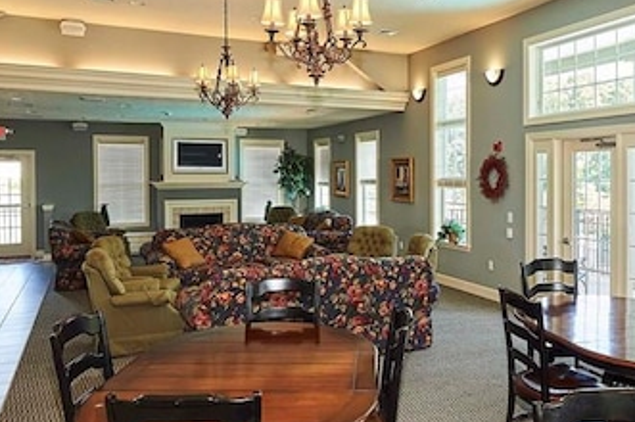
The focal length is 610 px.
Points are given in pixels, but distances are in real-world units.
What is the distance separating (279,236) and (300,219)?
214cm

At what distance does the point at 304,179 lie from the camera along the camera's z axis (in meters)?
13.9

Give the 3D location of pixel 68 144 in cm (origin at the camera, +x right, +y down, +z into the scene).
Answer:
(-481, -133, 1302)

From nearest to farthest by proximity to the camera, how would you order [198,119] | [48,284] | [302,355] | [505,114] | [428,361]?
[302,355]
[428,361]
[505,114]
[48,284]
[198,119]

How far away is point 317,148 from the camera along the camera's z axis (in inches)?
547

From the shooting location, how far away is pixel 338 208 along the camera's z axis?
12484 mm

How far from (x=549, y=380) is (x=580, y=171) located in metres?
3.62

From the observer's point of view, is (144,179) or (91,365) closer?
(91,365)

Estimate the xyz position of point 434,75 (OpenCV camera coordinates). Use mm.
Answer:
(1732, -1986, 8781)

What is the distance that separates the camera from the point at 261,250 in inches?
331

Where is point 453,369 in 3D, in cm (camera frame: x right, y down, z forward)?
(114, 130, 502)

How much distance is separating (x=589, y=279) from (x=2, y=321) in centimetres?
633

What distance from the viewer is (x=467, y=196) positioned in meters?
8.17

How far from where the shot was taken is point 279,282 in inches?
153

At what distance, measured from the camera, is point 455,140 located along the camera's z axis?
27.8ft

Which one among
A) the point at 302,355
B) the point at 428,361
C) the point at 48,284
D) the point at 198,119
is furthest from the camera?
the point at 198,119

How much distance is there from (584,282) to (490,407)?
2.66 metres

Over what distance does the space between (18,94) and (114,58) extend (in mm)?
1294

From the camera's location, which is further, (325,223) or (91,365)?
(325,223)

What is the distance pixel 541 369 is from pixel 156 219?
11051 mm

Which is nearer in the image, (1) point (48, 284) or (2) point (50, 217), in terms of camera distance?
(1) point (48, 284)

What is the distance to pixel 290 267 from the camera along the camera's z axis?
17.1 ft

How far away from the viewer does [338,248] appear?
971cm
